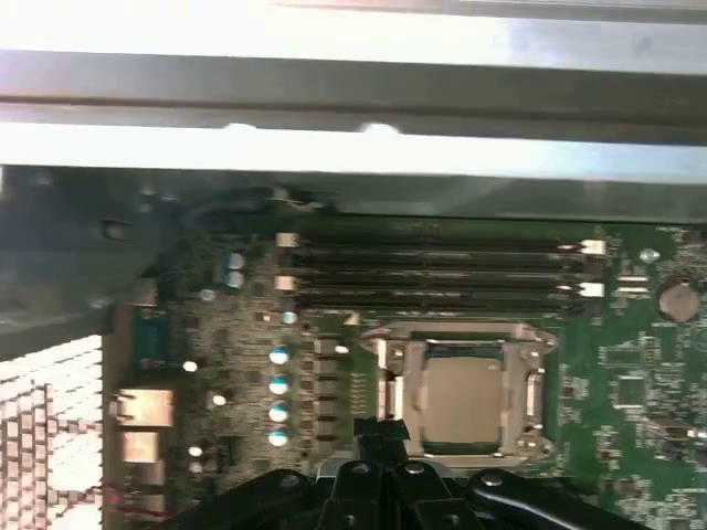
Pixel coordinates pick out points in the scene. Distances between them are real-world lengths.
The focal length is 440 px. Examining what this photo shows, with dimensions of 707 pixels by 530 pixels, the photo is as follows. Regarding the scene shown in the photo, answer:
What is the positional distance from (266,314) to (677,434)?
0.725ft

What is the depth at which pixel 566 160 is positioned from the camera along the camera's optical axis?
76mm

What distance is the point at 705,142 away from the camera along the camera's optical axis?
0.076 m

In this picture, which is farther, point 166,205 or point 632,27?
point 632,27

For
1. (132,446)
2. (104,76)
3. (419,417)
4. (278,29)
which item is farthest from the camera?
(278,29)

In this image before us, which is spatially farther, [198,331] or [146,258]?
[198,331]

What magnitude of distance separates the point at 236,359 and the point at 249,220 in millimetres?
72

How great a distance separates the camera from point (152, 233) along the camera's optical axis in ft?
0.567

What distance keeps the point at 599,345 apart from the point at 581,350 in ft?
0.033

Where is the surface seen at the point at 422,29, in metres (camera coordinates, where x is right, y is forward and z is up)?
(0.040, 0.250, 0.139)

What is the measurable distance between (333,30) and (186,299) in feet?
0.561

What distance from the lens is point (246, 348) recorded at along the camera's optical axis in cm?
22.7

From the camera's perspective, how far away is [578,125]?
0.075 metres

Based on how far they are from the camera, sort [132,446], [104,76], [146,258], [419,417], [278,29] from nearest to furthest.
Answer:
1. [104,76]
2. [146,258]
3. [132,446]
4. [419,417]
5. [278,29]

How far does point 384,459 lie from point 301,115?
0.095 meters

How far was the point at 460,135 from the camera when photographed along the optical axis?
0.075m

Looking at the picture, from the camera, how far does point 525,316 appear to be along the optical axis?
0.230m

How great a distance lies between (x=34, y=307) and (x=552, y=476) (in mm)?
248

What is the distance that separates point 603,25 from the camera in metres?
0.253

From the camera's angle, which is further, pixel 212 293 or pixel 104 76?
pixel 212 293

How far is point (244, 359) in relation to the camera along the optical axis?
227 mm

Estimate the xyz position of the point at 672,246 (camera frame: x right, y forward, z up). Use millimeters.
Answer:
(172, 232, 13)

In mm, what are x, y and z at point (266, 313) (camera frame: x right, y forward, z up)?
(-45, 226, -22)
